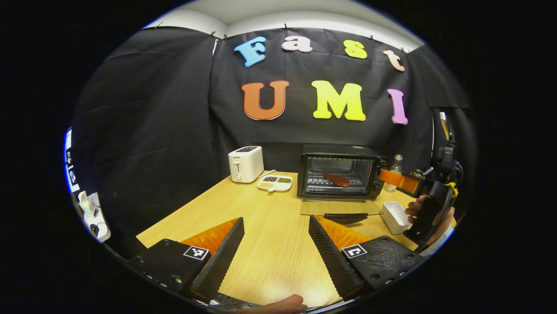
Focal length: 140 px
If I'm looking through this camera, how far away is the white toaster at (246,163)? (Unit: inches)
That's 22.9 inches.

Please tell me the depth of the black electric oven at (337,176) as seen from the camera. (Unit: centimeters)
It's 50.8 centimeters away.

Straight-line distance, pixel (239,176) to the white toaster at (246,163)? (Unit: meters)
~0.075 meters

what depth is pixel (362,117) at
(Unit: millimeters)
It's 688 millimeters away.

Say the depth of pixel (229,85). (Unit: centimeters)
Close to 72.4 centimeters.

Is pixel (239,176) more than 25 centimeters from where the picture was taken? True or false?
True

